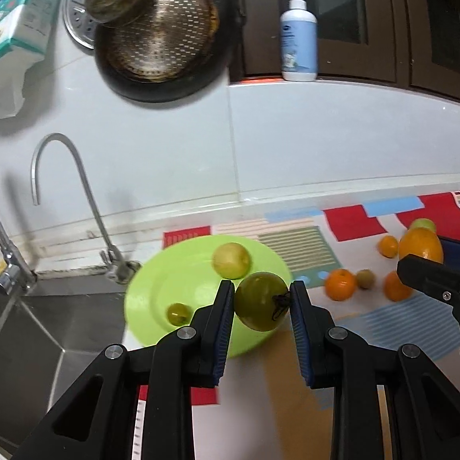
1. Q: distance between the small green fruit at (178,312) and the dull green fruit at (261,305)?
18.7 centimetres
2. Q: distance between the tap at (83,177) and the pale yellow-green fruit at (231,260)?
23.7 centimetres
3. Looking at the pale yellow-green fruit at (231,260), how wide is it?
5.1 centimetres
